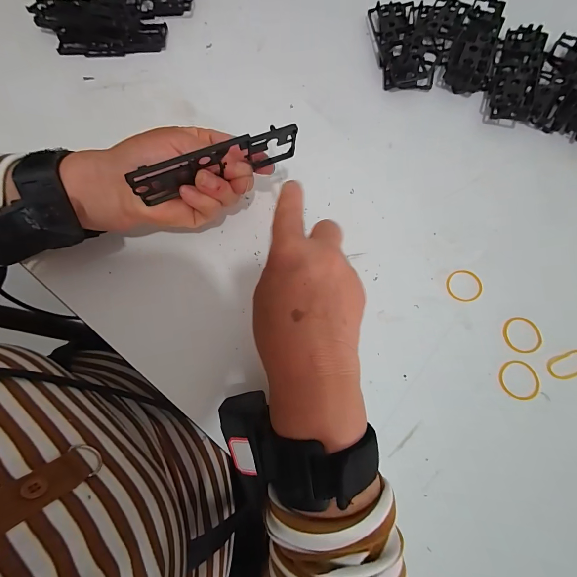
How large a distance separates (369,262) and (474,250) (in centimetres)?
9.8

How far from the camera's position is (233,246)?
27.6cm

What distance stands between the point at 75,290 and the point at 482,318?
361 mm

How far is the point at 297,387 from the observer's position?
0.525 feet

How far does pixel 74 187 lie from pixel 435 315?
0.987 ft

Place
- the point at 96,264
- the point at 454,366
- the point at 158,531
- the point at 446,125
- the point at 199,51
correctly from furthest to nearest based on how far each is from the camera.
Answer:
the point at 199,51 → the point at 446,125 → the point at 96,264 → the point at 454,366 → the point at 158,531

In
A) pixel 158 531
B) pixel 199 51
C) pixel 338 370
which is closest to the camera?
pixel 338 370

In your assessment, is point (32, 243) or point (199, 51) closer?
point (32, 243)

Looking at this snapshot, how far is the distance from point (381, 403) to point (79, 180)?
0.283 metres

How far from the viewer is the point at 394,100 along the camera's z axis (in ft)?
1.066

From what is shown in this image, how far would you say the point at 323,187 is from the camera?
0.947ft

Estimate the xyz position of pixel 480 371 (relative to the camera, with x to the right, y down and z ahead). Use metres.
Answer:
(0.157, 0.068, 0.241)

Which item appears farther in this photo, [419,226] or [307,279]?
[419,226]

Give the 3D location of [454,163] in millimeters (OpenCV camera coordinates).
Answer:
(168, -127, 299)

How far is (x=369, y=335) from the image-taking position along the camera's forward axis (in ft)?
0.825

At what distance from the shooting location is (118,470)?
0.200m

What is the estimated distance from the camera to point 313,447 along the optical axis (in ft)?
0.507

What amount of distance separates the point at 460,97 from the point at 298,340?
337 millimetres

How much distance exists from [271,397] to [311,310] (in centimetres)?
5.5

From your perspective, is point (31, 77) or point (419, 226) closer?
point (419, 226)

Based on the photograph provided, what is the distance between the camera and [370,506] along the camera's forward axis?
158 millimetres

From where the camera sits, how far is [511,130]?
310 millimetres

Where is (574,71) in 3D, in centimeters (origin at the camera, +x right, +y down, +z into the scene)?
(29.8, -22.6, 30.7)
